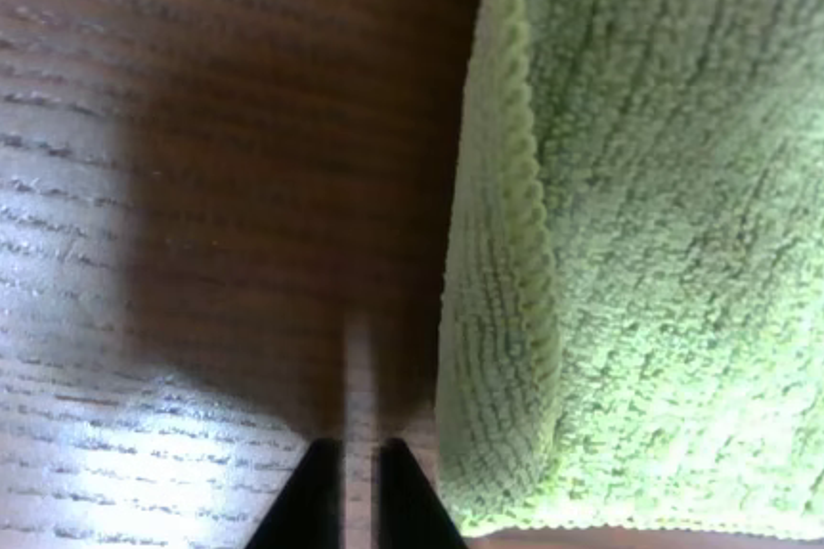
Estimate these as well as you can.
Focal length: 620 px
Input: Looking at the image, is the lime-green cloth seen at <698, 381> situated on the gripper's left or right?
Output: Right
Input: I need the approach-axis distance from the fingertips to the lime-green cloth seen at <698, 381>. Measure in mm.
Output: Roughly 12 mm
